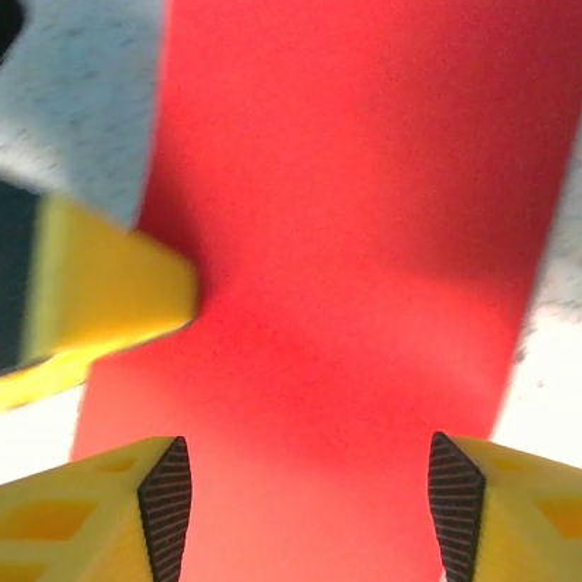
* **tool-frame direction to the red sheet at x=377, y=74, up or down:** up
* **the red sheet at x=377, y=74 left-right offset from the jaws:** right by 17mm
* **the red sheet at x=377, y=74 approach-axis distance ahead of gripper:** 75mm
